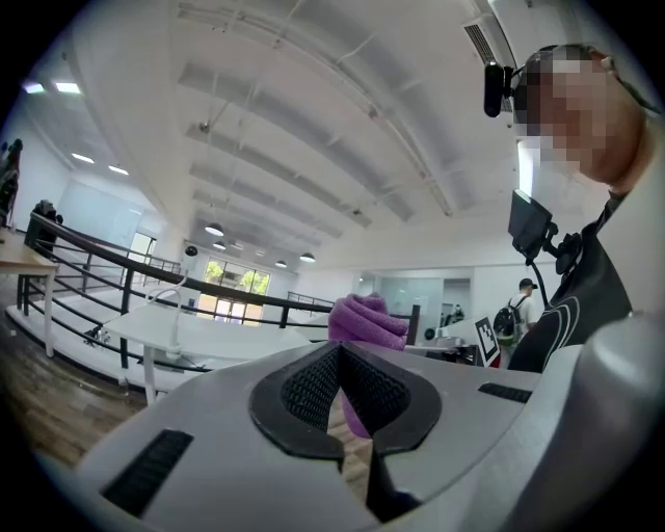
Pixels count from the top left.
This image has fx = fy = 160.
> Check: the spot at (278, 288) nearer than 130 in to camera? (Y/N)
N
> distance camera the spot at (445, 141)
1791 mm
